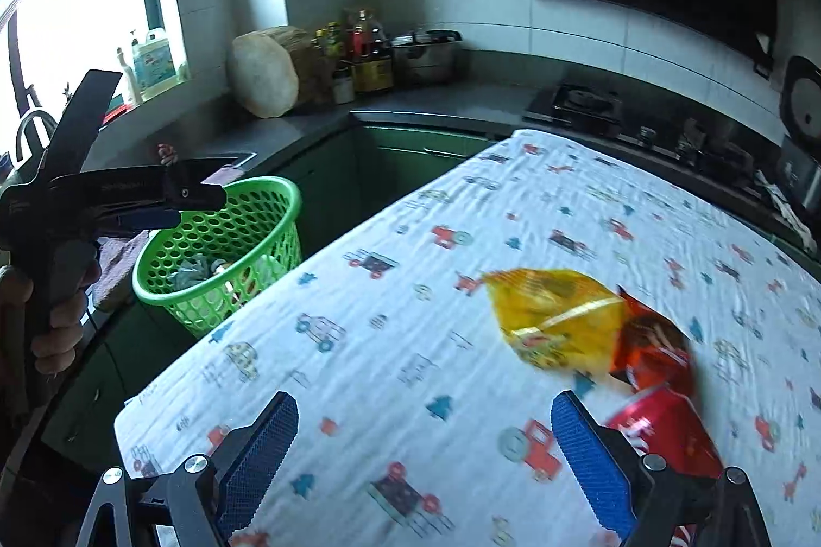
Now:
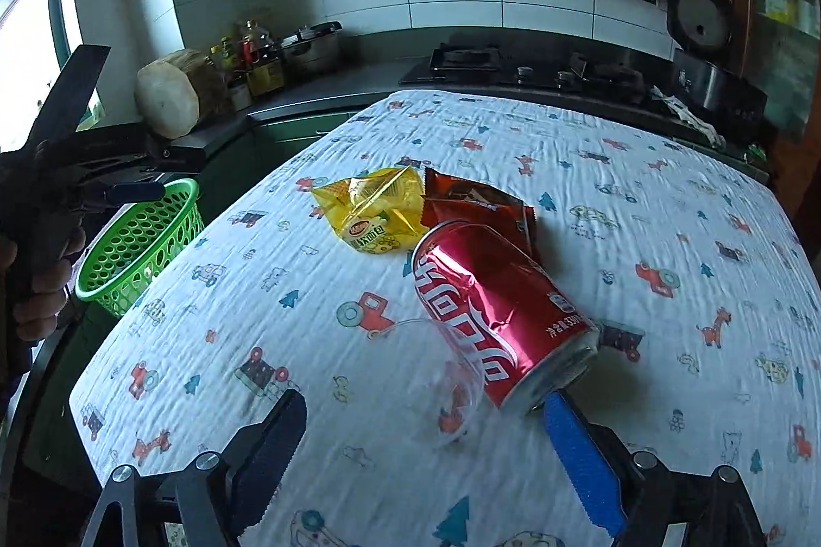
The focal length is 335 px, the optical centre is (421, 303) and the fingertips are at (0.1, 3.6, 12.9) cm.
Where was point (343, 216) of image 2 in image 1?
[521, 322]
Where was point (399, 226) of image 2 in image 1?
[576, 344]
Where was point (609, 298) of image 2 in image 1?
[733, 453]
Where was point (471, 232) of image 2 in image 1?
[679, 409]
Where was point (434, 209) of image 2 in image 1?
[627, 350]
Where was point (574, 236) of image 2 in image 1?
[716, 378]
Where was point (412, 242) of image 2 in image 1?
[580, 362]
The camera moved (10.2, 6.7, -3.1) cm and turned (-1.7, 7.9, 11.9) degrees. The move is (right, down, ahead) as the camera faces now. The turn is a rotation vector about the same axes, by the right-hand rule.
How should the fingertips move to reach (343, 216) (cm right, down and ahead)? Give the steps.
Match in image 1: (521, 322)
Lens distortion: small
With the camera's turn undone = (521, 322) rotated by (1.7, -7.9, -11.9) degrees = (473, 296)
Shift in x = 473 - 343 = 130 px
Pixels from centre = 473 - 421 = 52 px
Depth = (focal length · move right - pixels from centre · move ahead) / shift = (335 · 10.2 - 52 · (-3.1)) / 130 = (3417 - (-161.2)) / 130 = 3578.2 / 130 = 27.5 cm
Right of the camera ≈ -6.7 cm
Down from the camera ≈ -7.4 cm
Offset = (right, down, depth) - fingertips = (-6.7, -7.4, 27.5) - (0.1, 3.6, 12.9) = (-6.8, -11.0, 14.6) cm
Between the fingers? no
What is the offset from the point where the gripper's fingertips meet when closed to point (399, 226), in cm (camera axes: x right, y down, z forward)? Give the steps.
Match in image 1: (576, 344)
Lens distortion: too large to triangulate
Estimated depth ≈ 26.8 cm
Right of the camera = (x - centre x) · depth / focal length = (399 - 421) · 26.8 / 335 = -1.8 cm
Down from the camera = (y - centre y) · depth / focal length = (226 - 303) · 26.8 / 335 = -6.2 cm
Offset = (right, down, depth) - fingertips = (-1.8, -6.2, 26.8) - (0.1, 3.6, 12.9) = (-1.9, -9.8, 13.9) cm
Between the fingers? no
